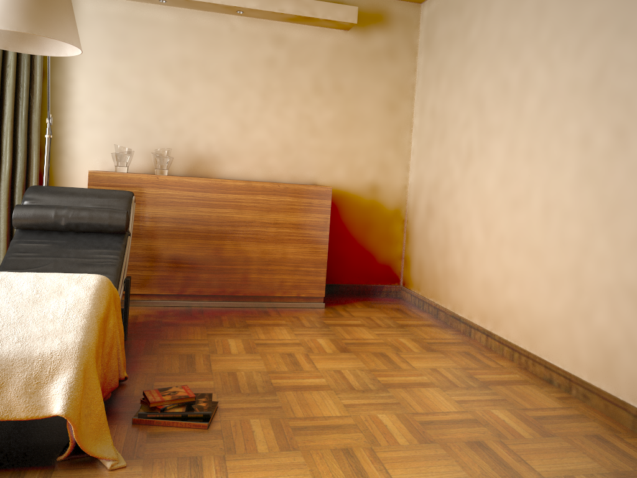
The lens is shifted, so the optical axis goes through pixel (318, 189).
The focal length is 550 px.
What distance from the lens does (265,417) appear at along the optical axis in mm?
2149

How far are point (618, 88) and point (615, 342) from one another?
1.12m

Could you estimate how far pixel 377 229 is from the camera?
4590mm

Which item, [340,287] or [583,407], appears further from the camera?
[340,287]

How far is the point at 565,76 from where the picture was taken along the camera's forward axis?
111 inches

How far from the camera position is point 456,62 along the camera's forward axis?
396 centimetres

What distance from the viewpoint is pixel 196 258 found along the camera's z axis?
381cm

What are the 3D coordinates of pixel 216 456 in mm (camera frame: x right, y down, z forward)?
(-338, 887, 1827)

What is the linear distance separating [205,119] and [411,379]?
8.20 feet

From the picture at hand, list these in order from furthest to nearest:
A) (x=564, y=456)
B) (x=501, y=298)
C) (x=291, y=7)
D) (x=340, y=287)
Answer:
(x=340, y=287) → (x=291, y=7) → (x=501, y=298) → (x=564, y=456)

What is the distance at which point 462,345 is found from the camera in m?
3.32

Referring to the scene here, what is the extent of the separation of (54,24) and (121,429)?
60.7 inches

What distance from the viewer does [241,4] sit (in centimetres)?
403

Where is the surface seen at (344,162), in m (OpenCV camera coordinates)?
(0.21, -0.22, 4.50)

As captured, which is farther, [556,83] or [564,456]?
[556,83]

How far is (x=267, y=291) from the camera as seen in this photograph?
155 inches

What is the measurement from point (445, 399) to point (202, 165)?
2.56 metres

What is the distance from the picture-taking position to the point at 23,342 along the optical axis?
66.7 inches

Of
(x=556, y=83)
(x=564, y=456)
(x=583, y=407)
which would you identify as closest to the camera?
(x=564, y=456)

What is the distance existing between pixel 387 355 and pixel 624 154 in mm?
1568

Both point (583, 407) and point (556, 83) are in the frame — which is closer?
point (583, 407)

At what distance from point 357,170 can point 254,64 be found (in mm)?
1186

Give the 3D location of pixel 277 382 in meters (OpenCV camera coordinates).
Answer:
(-0.19, 0.89, 2.52)
